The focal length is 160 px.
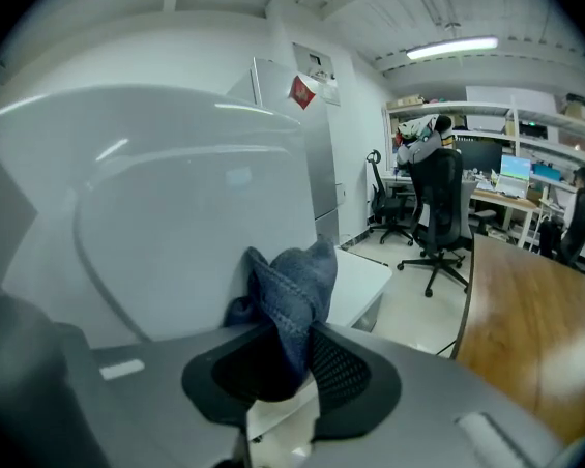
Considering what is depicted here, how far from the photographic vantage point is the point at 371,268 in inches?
11.37

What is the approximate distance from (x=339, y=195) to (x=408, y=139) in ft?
2.614

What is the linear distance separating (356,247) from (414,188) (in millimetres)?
936

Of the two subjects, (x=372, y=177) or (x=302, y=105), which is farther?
(x=372, y=177)

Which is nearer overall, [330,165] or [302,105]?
[302,105]

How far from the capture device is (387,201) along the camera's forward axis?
165.3cm

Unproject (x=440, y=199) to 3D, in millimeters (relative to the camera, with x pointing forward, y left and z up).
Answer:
(796, -983, 249)

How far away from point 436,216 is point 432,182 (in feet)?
0.773

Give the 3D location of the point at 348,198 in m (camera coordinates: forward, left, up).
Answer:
(1.601, -0.594, 0.387)

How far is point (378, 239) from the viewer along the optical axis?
74.18 inches

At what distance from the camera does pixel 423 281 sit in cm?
107.6

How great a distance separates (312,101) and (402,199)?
1.406m

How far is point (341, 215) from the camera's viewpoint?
5.143 feet

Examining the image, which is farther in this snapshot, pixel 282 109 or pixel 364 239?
pixel 364 239

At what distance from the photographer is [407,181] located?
5.876ft

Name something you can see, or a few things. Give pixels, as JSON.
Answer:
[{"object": "blue cloth", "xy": [283, 292]}]

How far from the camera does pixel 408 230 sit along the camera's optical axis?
1849mm

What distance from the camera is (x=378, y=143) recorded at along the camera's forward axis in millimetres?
2106
